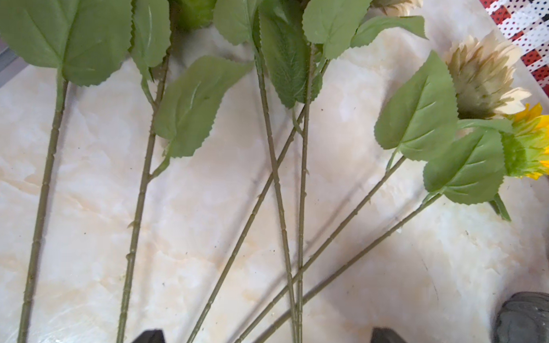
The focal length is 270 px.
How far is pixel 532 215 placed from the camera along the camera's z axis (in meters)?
0.362

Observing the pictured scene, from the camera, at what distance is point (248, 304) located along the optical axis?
21.4cm

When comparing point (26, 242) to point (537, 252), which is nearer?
point (26, 242)

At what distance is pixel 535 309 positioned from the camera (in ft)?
0.944

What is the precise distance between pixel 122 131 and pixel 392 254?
0.269 meters

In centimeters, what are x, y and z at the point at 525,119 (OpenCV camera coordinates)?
(25.7, -4.9, 28.8)

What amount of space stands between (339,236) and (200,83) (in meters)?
0.174

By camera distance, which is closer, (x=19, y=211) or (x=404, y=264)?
(x=19, y=211)

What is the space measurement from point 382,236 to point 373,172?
6.1 centimetres

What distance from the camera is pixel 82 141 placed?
0.628 ft

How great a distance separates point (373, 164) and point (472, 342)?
0.221 metres

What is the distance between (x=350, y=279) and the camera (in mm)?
252

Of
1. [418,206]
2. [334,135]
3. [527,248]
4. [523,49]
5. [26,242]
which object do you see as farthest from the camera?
[523,49]

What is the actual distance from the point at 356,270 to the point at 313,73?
0.175m

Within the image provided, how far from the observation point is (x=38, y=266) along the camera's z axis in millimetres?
170

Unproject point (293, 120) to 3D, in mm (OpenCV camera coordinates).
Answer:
(17, -43, 252)

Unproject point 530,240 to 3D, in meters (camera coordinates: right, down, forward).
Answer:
(0.332, 0.085, 0.353)

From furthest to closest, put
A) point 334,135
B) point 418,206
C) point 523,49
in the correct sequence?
point 523,49, point 418,206, point 334,135

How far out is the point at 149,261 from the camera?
0.637ft

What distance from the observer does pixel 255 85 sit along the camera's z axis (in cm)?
24.6

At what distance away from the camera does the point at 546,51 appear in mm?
416

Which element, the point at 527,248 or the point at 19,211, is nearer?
the point at 19,211

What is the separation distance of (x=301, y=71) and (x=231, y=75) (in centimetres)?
6.2
